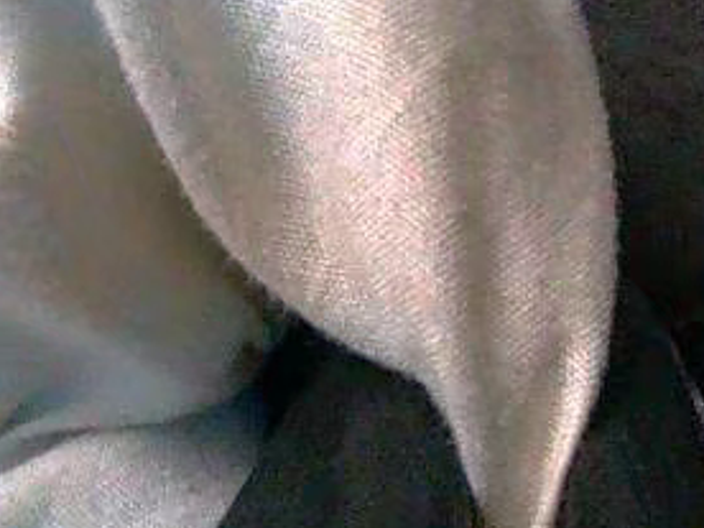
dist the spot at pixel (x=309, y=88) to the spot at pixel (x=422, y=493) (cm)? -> ~2.5 centimeters.
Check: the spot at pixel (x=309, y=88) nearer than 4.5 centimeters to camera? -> No.
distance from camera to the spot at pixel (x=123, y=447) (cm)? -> ~7.7 centimeters.
